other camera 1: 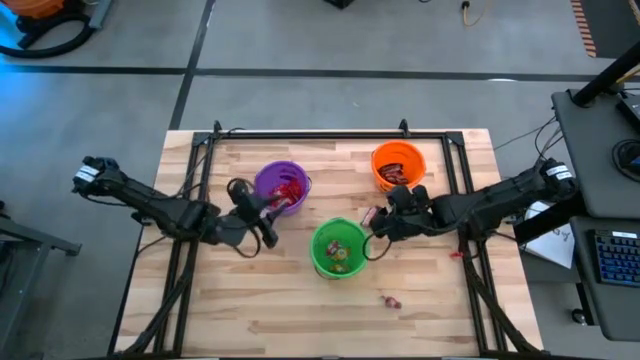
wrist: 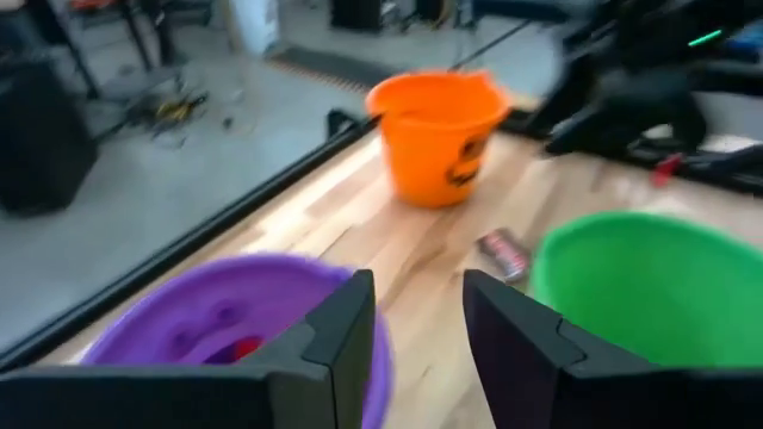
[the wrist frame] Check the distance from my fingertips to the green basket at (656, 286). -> 28.1 centimeters
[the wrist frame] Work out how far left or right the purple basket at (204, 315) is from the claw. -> left 13.6 centimeters
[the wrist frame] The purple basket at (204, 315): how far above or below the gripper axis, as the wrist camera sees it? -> down 9.9 centimeters
